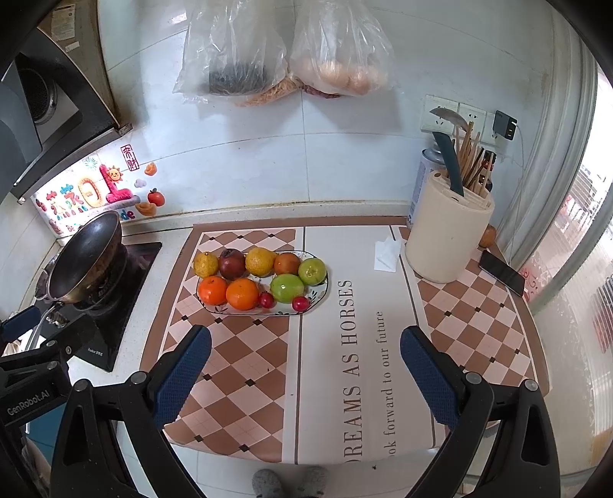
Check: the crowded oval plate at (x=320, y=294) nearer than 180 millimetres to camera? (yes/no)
no

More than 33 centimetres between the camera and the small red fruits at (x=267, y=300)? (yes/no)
yes

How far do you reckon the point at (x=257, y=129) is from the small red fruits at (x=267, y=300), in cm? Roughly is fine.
about 36 centimetres

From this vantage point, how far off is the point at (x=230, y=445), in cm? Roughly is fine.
about 27 centimetres

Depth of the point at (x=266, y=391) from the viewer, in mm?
about 339 millimetres

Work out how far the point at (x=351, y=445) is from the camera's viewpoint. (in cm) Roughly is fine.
about 27 centimetres

